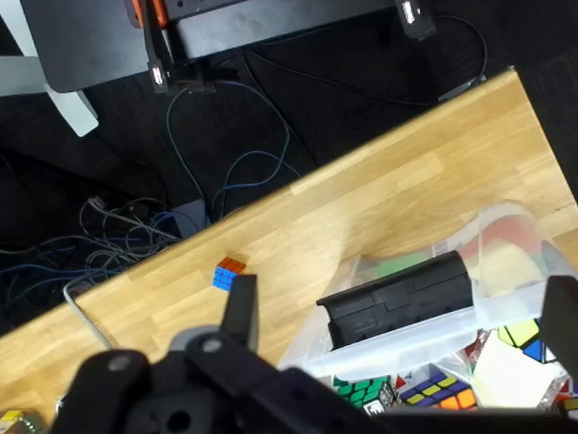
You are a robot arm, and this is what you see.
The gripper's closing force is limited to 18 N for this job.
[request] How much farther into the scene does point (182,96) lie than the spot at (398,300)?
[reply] 108 centimeters
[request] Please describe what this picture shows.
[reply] The picture shows a wooden table holding a small orange and blue puzzle cube and a clear container, with more puzzle cubes at the lower edge, black gripper parts in the foreground and tangled cables on the dark floor.
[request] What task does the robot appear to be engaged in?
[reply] The robot appears to be handling puzzle cubes on a table.
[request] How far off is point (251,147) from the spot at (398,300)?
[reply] 112 centimeters
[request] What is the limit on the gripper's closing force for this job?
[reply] The gripper's closing force is limited to 18 N.
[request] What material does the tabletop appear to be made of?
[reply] Light-coloured wood
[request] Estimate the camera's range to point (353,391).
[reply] 52 centimeters
